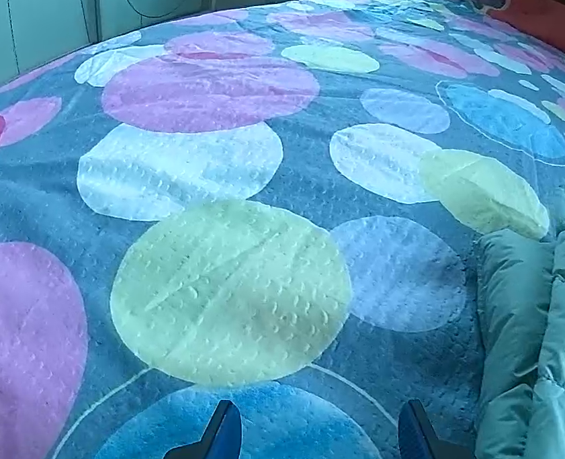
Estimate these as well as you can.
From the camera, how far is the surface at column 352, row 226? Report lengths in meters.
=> Depth: 0.214 m.
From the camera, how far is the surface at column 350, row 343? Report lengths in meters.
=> Depth: 0.163 m.
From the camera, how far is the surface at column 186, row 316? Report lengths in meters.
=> Depth: 0.165 m.
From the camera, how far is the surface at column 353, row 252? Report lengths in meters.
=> Depth: 0.200 m.
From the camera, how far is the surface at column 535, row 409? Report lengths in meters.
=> Depth: 0.104 m.
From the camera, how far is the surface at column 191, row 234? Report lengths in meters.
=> Depth: 0.197 m.
